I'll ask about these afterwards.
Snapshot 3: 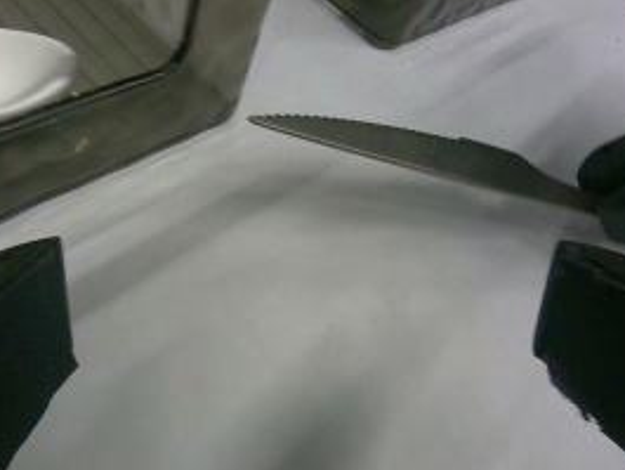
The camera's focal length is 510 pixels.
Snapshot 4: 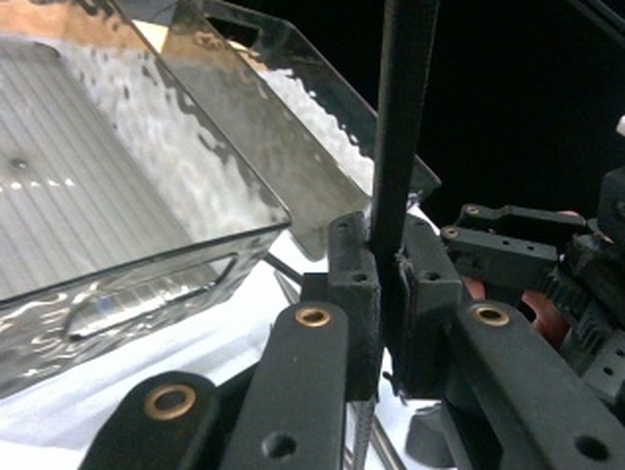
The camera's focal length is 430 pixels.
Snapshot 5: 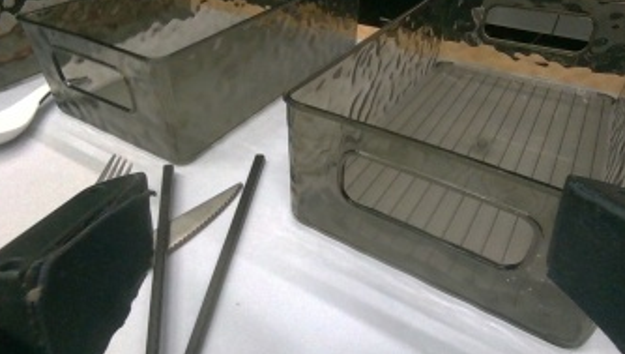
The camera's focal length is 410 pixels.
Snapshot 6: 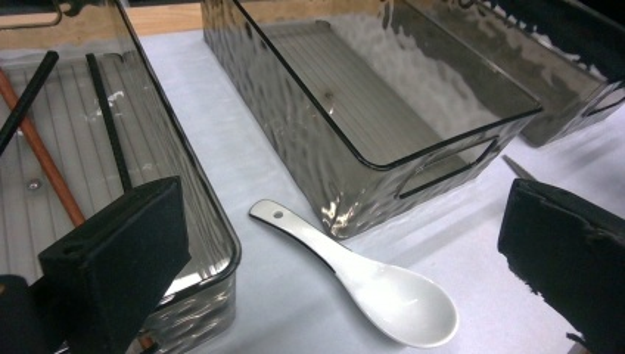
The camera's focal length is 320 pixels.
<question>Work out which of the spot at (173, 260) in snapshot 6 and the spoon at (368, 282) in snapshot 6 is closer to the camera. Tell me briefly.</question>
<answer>Pretty sure it's the spot at (173, 260) in snapshot 6.</answer>
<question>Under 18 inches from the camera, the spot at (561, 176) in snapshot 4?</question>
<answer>nope</answer>
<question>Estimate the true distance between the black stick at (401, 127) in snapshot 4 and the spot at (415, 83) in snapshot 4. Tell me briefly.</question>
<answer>roughly 0.3 inches</answer>
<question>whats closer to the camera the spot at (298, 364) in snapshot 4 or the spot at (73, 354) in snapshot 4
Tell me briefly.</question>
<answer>It looks like the spot at (298, 364) in snapshot 4 is nearer.</answer>
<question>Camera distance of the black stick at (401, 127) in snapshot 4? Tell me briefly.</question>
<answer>About 2.9 inches.</answer>
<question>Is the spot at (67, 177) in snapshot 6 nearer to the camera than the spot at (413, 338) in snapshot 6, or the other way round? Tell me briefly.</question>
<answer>The spot at (413, 338) in snapshot 6, I think.</answer>
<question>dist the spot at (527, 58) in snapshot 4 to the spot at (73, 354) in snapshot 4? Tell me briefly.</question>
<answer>Around 43.3 inches, point to point.</answer>
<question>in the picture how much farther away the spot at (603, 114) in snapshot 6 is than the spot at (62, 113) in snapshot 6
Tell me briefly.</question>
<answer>4.4 inches behind.</answer>
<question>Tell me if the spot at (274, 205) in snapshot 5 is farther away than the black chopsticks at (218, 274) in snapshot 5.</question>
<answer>yep</answer>
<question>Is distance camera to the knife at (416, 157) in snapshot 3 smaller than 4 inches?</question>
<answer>nope</answer>
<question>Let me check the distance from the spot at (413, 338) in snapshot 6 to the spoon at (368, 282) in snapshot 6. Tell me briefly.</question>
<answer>My estimate is 1.4 inches.</answer>
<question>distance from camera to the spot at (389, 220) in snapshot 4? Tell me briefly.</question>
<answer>I'd say 3.4 inches.</answer>
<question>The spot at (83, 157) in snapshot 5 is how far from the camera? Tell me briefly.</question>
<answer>Roughly 11.0 inches from the viewpoint.</answer>
